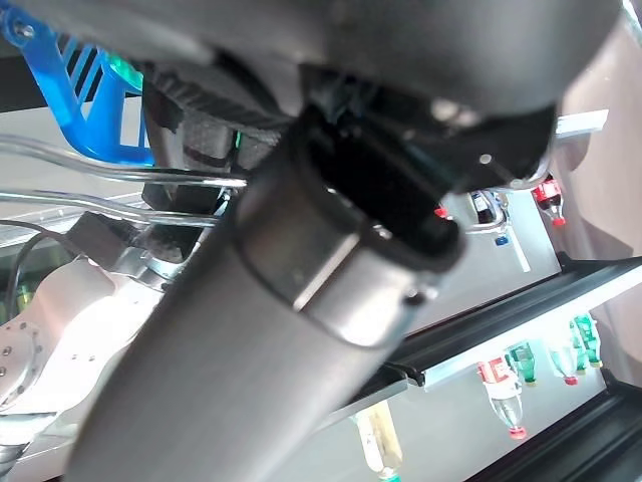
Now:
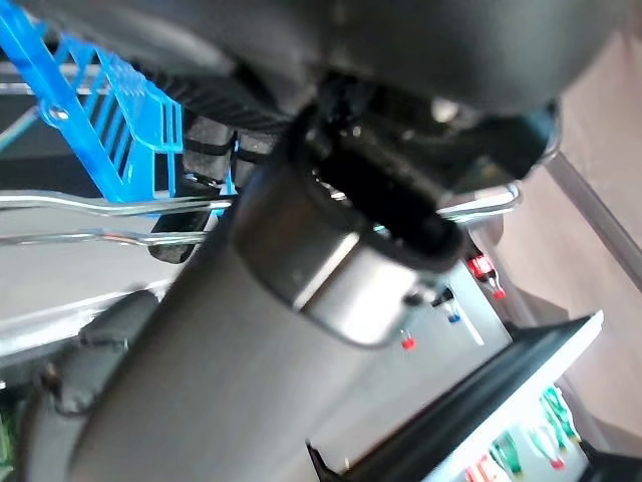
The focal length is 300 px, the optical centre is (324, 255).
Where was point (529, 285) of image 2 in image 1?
[597, 217]
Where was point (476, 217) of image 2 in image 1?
hidden
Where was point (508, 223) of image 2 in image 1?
[592, 147]
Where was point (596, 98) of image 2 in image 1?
out of view
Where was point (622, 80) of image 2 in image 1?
out of view
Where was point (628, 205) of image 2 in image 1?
out of view
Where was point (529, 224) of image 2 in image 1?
[618, 148]
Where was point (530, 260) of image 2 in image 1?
[607, 190]
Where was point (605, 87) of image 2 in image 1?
out of view
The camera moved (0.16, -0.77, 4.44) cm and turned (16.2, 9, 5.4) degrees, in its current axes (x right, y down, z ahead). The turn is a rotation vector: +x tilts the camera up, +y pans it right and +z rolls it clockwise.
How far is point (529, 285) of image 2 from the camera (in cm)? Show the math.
Match in image 1: (597, 217)
Lens distortion: small
With the camera's turn undone = (597, 217) rotated by (-16.2, -9, -5.4) degrees = (520, 281)
Parallax in x = 520 − 529 = -9 px, too small to triangulate
Depth ≈ 110.1 cm
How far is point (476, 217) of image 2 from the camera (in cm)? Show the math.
Match in image 1: hidden, so can't triangulate
Depth ≈ 79.0 cm
